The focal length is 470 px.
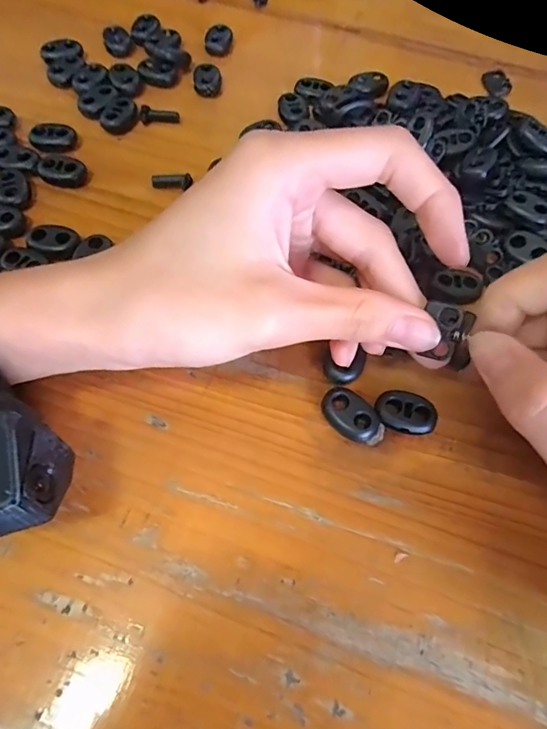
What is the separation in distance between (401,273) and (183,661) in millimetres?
137

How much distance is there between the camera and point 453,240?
14.2cm

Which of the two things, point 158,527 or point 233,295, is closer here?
point 233,295

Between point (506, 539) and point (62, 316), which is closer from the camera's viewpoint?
point (62, 316)

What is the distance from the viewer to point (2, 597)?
0.486 feet

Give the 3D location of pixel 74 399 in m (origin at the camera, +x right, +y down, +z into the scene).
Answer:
(-0.074, 0.013, 0.176)

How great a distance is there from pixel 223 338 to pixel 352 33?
24.7 cm

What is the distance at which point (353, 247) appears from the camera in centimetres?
15.2

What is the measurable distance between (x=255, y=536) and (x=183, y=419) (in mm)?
49

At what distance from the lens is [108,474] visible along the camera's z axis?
165mm

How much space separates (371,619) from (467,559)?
0.037 meters

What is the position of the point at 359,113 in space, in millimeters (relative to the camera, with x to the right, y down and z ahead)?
(43, -124, 234)

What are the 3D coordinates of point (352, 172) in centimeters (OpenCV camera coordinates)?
(2.3, -5.5, 13.6)

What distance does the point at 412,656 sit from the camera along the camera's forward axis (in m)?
0.143

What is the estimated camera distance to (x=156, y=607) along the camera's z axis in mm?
147

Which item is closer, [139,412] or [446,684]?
[446,684]

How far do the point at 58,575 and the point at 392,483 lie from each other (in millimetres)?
114

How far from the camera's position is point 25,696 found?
5.40 inches

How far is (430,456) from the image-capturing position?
172mm

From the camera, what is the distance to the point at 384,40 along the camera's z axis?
0.281 meters

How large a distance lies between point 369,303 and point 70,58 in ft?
0.760
